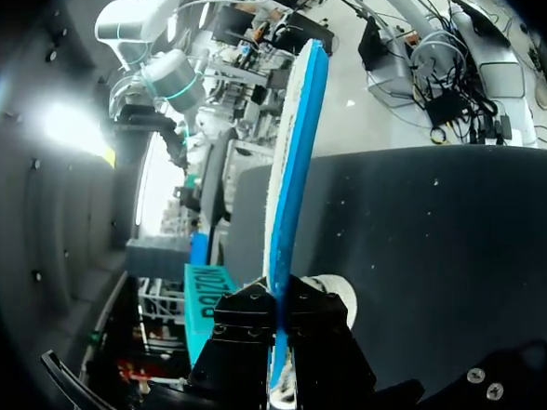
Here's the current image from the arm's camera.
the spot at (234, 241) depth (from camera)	65.5 centimeters
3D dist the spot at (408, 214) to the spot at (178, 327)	479.1 centimeters
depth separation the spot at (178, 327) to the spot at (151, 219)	161.7 centimeters
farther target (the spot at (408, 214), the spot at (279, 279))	the spot at (408, 214)
